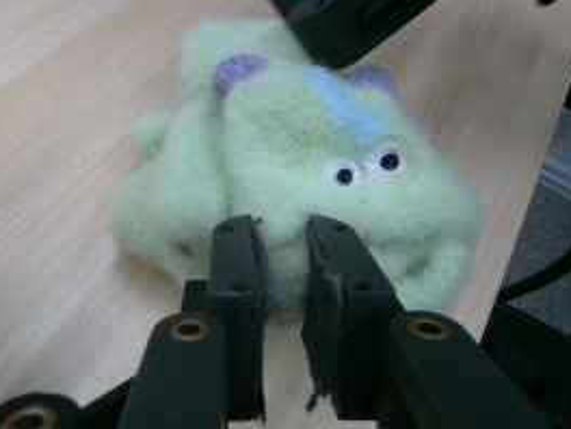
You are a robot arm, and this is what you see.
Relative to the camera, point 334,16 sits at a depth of 139 millimeters.
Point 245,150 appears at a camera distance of 106 millimeters.
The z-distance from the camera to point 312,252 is 90 millimeters.
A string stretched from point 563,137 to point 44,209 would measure 1265 millimeters.
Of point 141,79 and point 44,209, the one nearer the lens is point 44,209.
